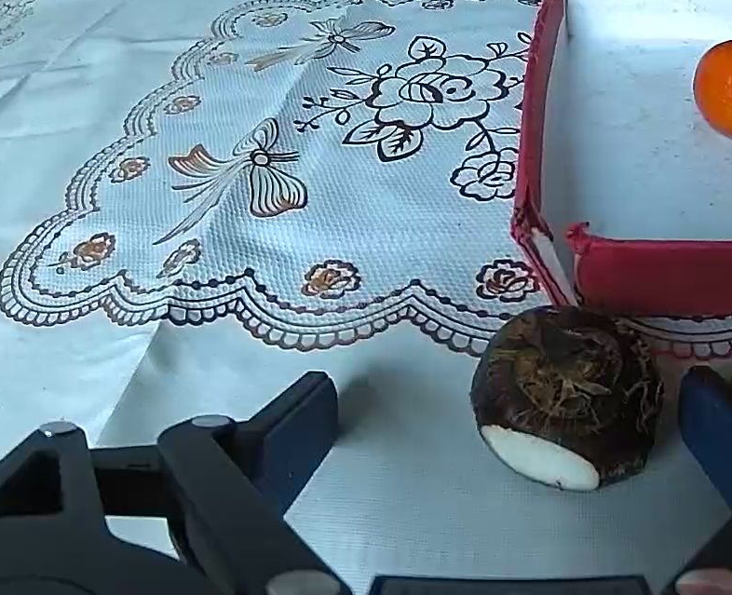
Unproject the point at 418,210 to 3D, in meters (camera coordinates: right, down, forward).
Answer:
(0.017, -0.028, 0.228)

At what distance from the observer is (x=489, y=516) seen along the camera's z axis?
14.5 centimetres

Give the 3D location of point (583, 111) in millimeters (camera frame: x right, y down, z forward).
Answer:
(83, -72, 253)

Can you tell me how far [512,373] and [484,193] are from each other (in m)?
0.099

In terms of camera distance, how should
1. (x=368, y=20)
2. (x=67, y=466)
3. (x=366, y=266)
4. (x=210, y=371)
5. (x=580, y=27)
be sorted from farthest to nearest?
(x=368, y=20) → (x=580, y=27) → (x=366, y=266) → (x=210, y=371) → (x=67, y=466)

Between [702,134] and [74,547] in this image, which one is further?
[702,134]

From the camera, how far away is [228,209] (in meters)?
0.235

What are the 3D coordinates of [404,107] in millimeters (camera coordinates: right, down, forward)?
(15, -77, 278)

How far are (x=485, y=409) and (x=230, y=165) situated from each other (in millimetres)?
154

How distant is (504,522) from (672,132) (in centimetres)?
16.5

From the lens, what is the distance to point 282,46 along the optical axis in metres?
0.351

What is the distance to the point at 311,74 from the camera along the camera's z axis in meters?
0.308

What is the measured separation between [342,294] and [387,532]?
7.9cm

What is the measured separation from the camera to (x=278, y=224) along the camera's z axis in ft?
0.756

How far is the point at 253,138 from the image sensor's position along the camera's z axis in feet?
0.878

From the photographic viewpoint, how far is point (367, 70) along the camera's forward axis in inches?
12.20

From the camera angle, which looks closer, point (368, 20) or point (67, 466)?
point (67, 466)

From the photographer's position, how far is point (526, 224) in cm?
16.2

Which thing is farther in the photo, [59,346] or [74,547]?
[59,346]

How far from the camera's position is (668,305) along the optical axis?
0.166 m

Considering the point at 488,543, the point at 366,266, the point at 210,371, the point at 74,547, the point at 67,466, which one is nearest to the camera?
the point at 74,547

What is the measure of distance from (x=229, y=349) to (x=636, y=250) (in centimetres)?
11.2

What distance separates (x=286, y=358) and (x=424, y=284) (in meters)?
0.045
